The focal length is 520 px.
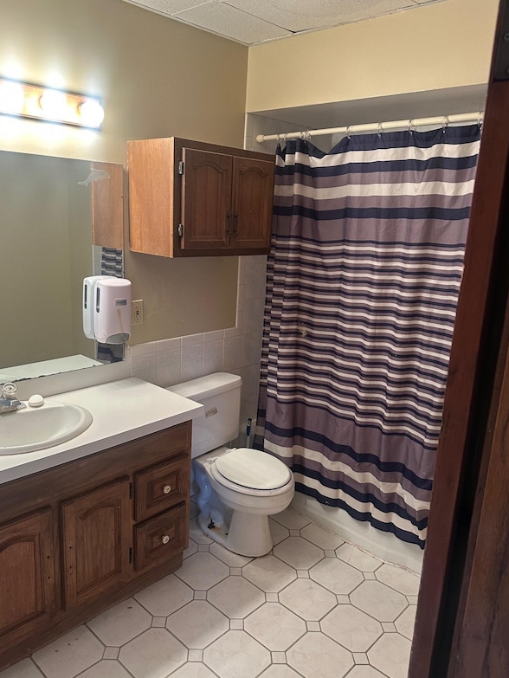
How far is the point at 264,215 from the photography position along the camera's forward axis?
256 cm

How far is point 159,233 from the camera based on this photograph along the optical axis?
223cm

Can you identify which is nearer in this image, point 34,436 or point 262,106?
point 34,436

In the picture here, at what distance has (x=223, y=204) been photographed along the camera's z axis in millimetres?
2346

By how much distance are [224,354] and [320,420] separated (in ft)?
2.14

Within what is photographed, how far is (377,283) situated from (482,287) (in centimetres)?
182

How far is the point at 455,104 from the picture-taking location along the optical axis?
237cm

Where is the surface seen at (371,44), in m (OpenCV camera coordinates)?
(0.50, -1.26, 2.22)

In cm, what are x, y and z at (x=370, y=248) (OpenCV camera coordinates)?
(54, -42, 240)

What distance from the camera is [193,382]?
269cm

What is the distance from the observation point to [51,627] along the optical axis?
193 centimetres

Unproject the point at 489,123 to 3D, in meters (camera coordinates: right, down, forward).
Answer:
(0.26, -0.24, 0.58)

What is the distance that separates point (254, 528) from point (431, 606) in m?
1.90

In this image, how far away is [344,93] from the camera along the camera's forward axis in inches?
92.5

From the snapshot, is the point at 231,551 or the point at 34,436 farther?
the point at 231,551

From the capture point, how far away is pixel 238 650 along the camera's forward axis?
199 cm

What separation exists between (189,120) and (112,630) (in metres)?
2.27

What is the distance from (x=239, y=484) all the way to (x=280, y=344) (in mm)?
760

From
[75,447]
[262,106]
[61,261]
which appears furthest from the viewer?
[262,106]

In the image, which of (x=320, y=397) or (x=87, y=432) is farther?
(x=320, y=397)

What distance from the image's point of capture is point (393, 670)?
1949mm

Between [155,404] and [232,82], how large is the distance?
1.68m

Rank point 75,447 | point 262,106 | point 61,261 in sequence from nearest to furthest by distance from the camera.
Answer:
point 75,447 < point 61,261 < point 262,106
